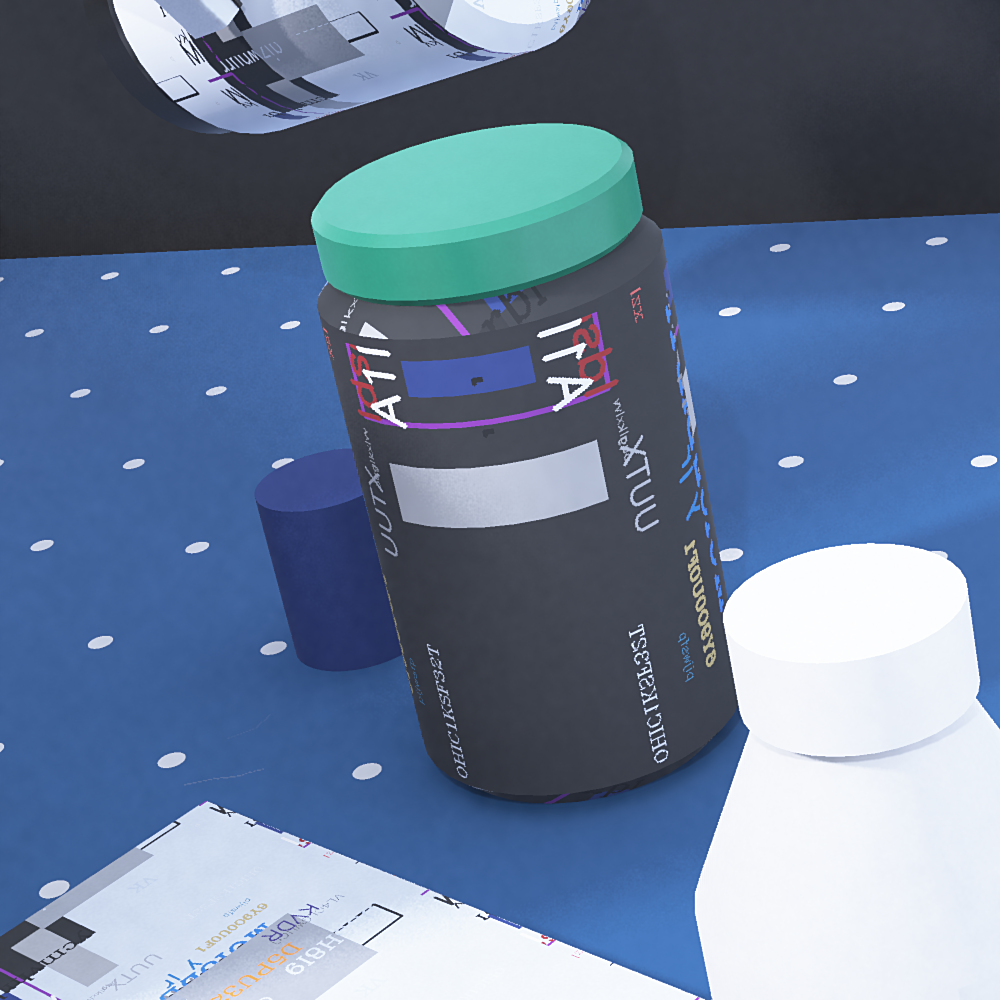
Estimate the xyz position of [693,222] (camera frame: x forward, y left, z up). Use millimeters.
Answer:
(883, -68, 97)

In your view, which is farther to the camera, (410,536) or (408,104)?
(408,104)

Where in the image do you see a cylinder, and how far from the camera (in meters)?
(327, 563), 0.600 meters

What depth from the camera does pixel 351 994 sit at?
1.547 feet

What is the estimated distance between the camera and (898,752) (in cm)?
30.5

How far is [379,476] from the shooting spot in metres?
0.516

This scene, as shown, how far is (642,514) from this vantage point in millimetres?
512

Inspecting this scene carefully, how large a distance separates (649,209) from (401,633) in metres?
0.378

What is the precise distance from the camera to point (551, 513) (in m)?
0.503

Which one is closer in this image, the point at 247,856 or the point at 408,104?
the point at 247,856

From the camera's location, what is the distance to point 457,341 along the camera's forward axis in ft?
1.602

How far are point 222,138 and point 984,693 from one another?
48.4 cm

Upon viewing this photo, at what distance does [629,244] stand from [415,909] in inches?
5.43

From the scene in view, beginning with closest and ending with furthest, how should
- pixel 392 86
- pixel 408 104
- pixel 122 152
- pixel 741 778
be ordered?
pixel 741 778, pixel 392 86, pixel 408 104, pixel 122 152

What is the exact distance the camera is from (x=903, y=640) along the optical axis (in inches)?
11.77

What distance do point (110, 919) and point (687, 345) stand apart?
1.018 feet

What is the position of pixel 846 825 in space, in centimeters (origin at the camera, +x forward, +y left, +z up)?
(30.6, -4.2, -3.9)

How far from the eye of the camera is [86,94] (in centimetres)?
95.9
